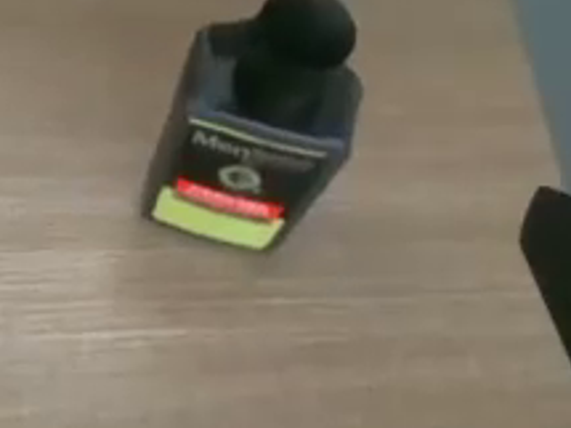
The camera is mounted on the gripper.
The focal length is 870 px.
Q: Check if the point at [426, 322] is closer to camera than the small black bottle at [256, 139].
A: no
Q: Depth estimate for the point at [248, 376], please.
A: 379 millimetres
Q: Would you say the point at [288, 384] is behind the point at [463, 187], depth-wise, from the camera's view?
A: no
Q: camera to the point at [516, 142] distance pls
A: 482 millimetres
